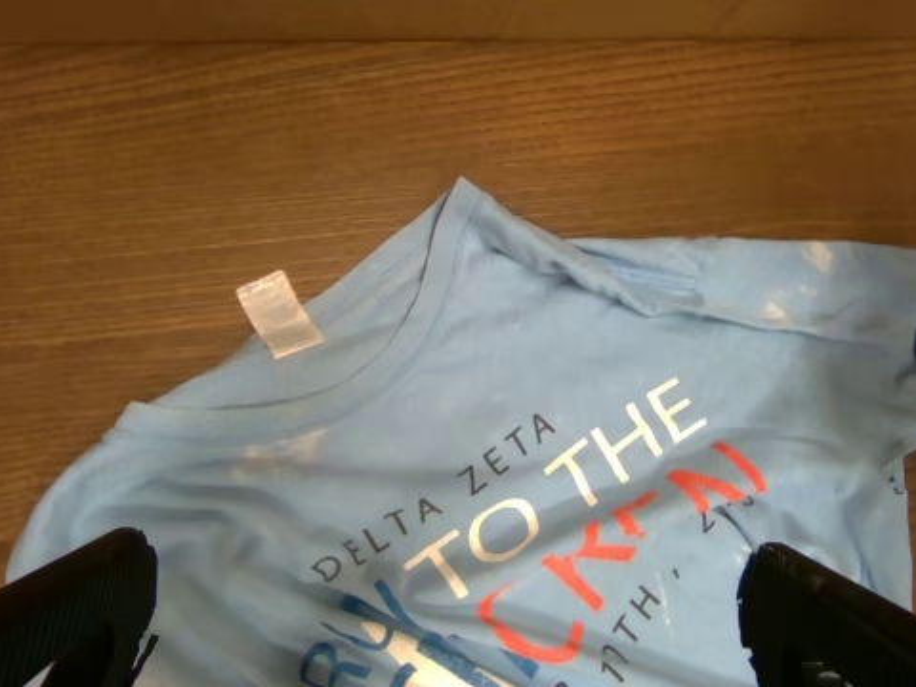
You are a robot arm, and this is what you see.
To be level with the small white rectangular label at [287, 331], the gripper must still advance 22 cm.
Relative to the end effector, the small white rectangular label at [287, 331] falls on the left.
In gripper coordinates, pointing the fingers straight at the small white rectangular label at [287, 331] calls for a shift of 8 cm to the left and 6 cm down.
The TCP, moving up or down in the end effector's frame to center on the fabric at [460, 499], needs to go 14 cm down.
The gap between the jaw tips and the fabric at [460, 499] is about 23 cm.
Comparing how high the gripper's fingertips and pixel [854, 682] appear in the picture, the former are higher.
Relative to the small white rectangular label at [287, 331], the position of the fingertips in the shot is lower.
